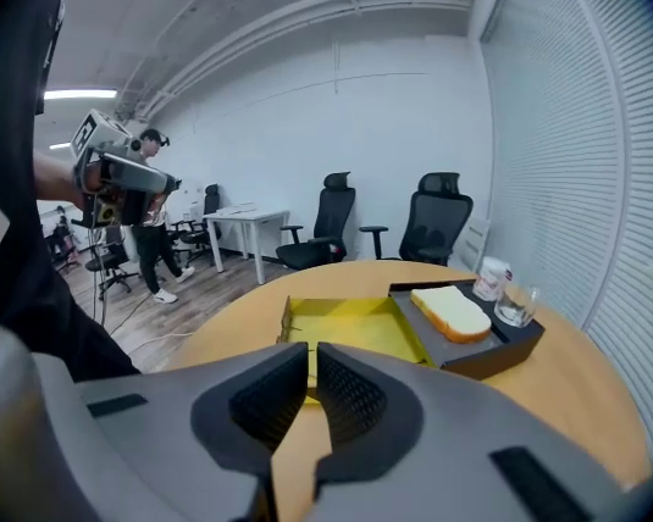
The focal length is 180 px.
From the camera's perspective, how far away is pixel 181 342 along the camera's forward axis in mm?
1109

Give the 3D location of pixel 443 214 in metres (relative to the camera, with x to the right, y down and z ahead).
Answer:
(0.801, -0.313, 1.126)

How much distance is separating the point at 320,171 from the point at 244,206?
3.407 feet

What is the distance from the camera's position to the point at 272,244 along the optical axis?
234.7 cm

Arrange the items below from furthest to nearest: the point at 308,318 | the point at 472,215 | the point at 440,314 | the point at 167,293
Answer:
the point at 167,293 > the point at 472,215 > the point at 308,318 > the point at 440,314

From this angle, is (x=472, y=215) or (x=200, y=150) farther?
(x=200, y=150)

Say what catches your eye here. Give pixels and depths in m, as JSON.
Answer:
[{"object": "yellow box", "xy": [346, 318], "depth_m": 0.389}]

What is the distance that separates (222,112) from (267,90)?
33.56 inches

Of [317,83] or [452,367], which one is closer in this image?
[452,367]

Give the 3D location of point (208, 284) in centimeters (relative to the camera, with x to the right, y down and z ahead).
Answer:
(-136.8, 28.6, 189.5)

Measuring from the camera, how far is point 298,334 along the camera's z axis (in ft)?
1.120

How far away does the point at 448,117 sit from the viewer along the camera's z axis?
117.3cm

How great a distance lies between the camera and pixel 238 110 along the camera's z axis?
187.2cm

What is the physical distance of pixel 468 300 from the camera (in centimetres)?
31.3

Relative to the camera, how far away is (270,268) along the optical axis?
2311 millimetres

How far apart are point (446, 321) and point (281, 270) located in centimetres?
214.8

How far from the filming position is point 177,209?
3.043m

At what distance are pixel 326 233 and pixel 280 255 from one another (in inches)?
18.96
